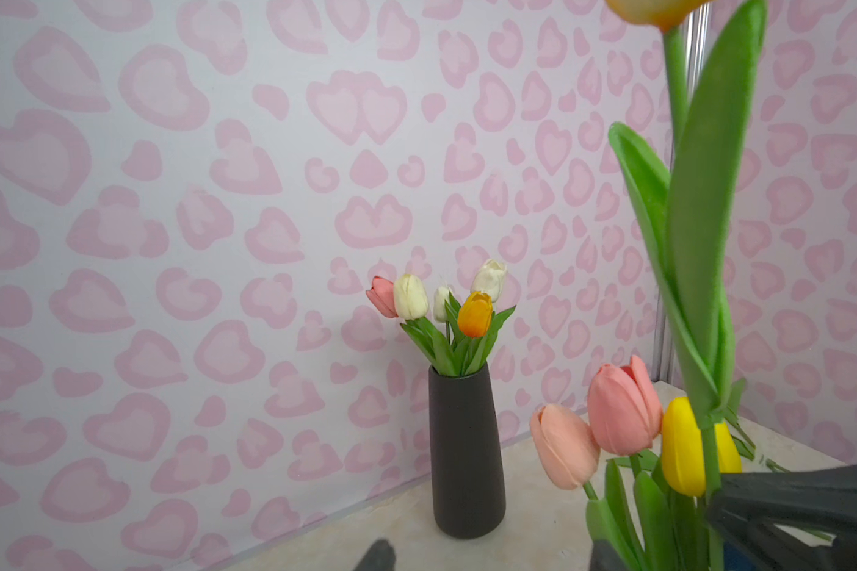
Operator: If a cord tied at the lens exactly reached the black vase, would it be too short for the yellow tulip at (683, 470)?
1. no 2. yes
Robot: 1.
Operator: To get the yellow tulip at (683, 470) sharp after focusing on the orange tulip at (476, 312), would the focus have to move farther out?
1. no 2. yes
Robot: 1.
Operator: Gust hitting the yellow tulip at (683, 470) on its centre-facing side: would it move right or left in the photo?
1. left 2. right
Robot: 2.
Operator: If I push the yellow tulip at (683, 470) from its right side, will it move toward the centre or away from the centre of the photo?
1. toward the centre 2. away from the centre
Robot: 1.
